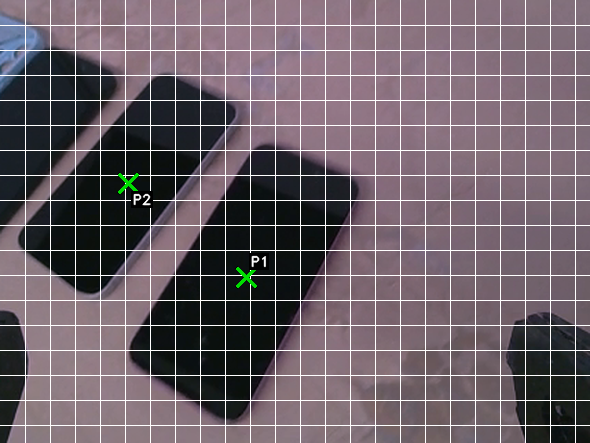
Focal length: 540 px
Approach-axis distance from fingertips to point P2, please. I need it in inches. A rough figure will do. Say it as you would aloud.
Eight inches
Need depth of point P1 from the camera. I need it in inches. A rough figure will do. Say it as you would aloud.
Eleven inches
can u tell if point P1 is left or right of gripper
Left
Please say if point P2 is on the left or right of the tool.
Left
